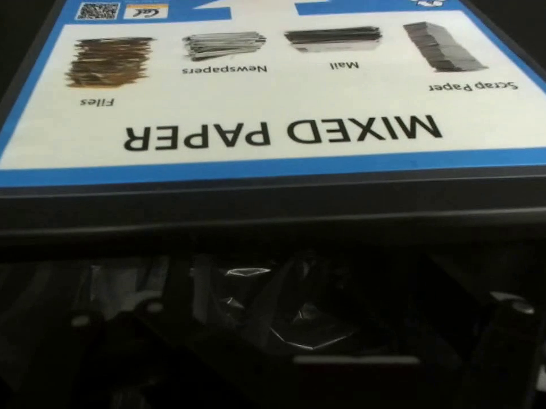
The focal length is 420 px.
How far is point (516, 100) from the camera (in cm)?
21.4
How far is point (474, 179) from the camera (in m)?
0.175
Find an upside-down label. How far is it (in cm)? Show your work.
Location: (259, 96)
Edge pixels: (17, 95), (537, 73)
Size in the image = √((537 − 17)² + (95 − 73)²) = 520 px
Actual size ≈ 28.3 cm
Depth = focal length × actual size / size in the image = 420 × 28.3 / 520 = 22.9 cm
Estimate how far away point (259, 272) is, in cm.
57.5
